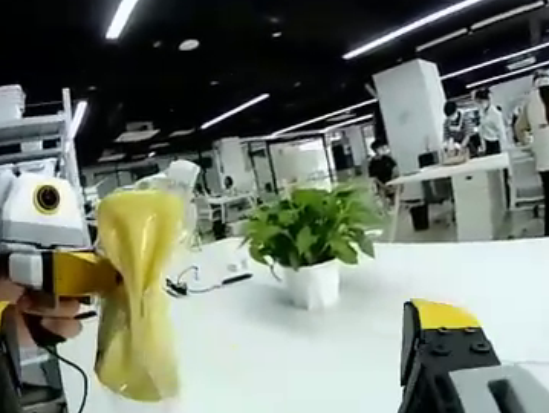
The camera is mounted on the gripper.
The spot at (x=413, y=196) and the bag at (x=135, y=295) sit about 4.552m from each other.
Straight-line distance, the potted plant at (x=308, y=240) to the spot at (x=386, y=68): 5.259m.
Measured in 3D, the distance from the spot at (x=402, y=165) to the spot at (x=3, y=337) is 5.552m.
The z-distance from the camera to the bag at (x=135, y=295) is 0.112m.
The distance between the lens and the potted plant at (x=308, y=240) is 0.724m.
